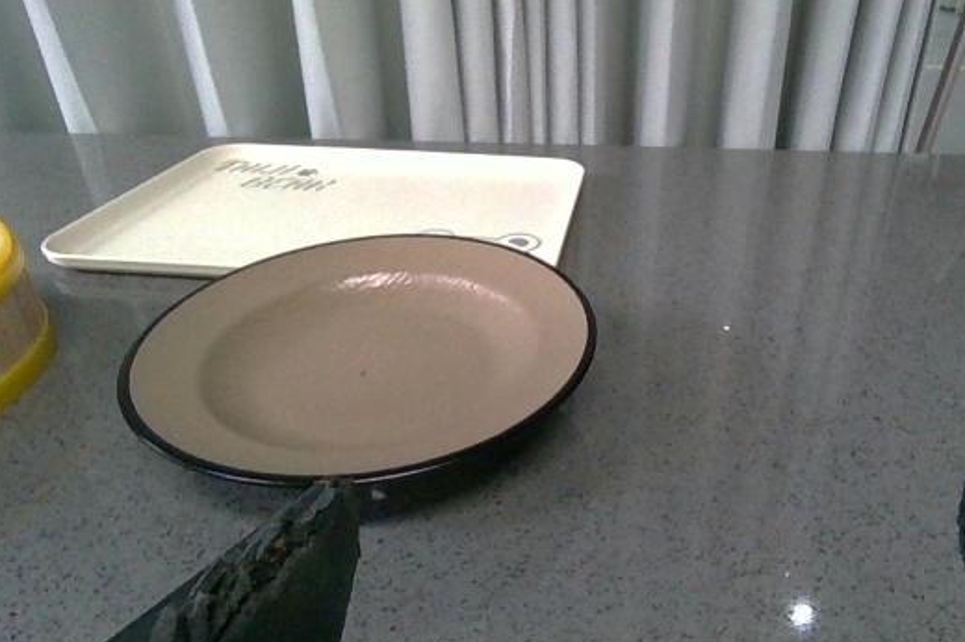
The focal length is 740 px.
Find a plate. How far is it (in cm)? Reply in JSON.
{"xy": [370, 360], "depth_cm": 40.0}
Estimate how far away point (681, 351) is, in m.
0.44
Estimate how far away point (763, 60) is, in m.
0.76
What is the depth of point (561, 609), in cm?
28.0
